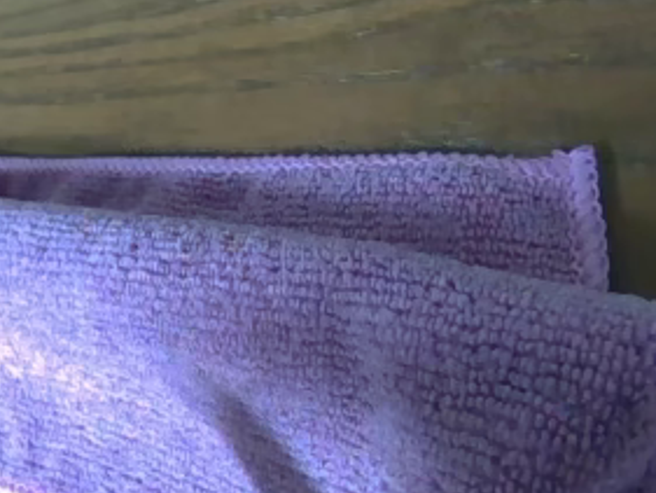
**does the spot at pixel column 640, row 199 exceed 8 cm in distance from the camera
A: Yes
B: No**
A

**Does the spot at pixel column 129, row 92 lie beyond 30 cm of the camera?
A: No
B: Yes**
A

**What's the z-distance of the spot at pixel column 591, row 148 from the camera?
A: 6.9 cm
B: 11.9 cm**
B

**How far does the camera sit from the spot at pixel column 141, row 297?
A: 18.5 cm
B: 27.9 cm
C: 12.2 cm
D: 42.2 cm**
C

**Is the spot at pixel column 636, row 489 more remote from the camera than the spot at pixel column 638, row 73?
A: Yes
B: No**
B

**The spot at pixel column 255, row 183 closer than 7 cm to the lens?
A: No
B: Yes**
A

